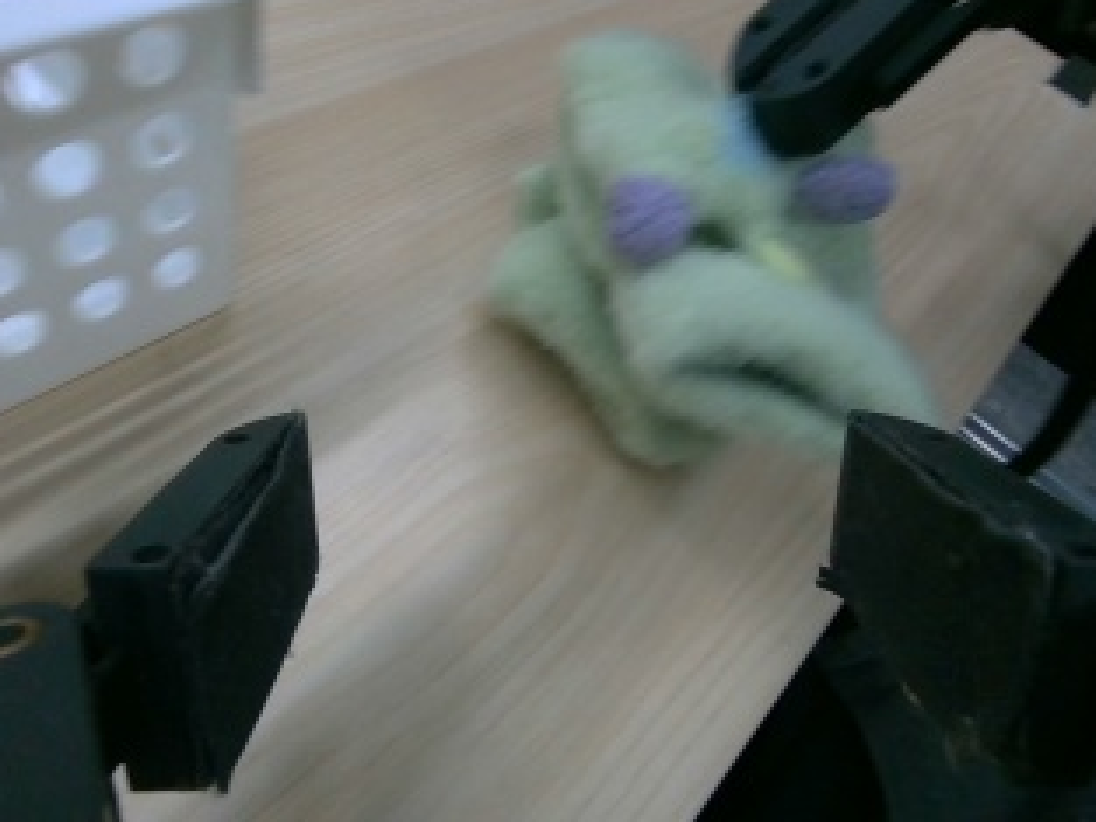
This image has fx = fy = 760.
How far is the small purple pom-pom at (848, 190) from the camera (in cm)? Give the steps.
Real size ≈ 1.7 cm
Edge pixels: (796, 190), (894, 190)
Apparent size = 894 - 796 = 98 px
Distance = focal length × real size / apparent size = 760 × 1.7 / 98 = 13.2 cm
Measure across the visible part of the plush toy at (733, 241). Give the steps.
Real size ≈ 7.8 cm
Edge pixels: (502, 258), (869, 232)
Apparent size = √((869 - 502)² + (258 - 232)²) = 368 px
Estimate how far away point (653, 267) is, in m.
0.136
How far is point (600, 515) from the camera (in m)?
0.166
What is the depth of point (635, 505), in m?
0.170
